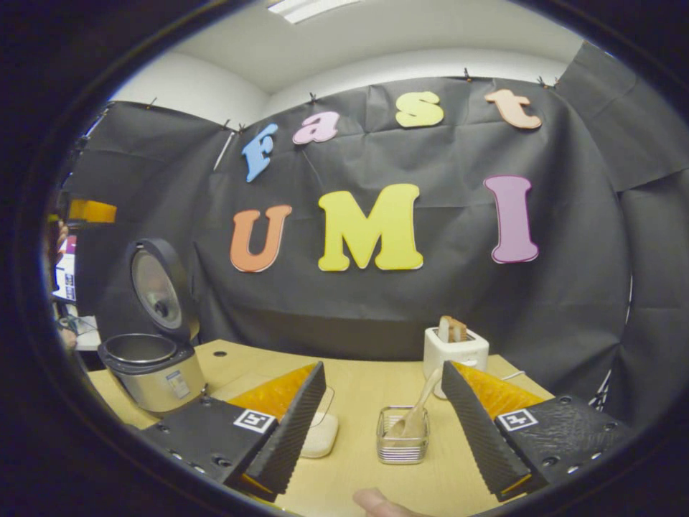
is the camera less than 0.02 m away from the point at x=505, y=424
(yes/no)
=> no
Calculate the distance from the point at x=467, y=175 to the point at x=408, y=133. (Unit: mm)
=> roughly 313 mm
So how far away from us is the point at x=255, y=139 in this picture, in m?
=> roughly 1.142 m
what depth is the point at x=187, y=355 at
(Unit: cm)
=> roughly 37.7 cm
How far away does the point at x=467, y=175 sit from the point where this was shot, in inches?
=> roughly 25.2 in
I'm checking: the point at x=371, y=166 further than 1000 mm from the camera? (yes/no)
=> no
